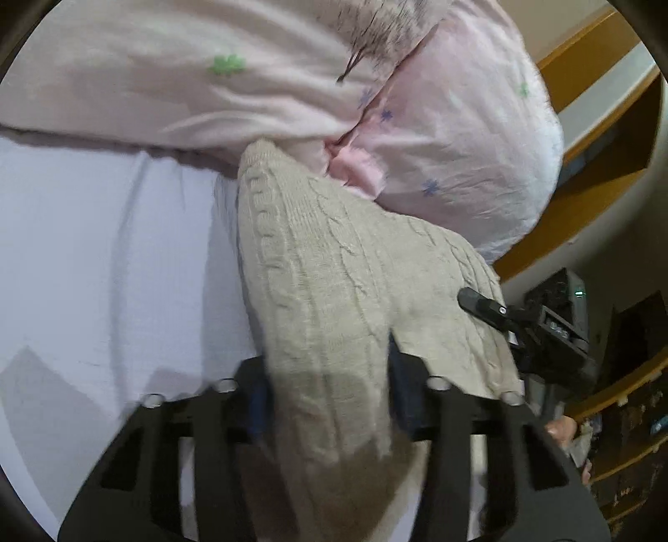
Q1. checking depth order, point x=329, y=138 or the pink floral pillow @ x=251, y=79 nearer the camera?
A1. The pink floral pillow @ x=251, y=79

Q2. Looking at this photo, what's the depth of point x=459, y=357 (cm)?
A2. Around 13.9cm

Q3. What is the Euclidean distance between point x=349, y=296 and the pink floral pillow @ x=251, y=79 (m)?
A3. Around 0.158m

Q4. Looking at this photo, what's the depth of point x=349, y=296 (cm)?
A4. Around 10.4cm

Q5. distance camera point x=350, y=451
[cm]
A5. Around 7.6cm

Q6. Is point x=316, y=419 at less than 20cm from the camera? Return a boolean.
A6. True

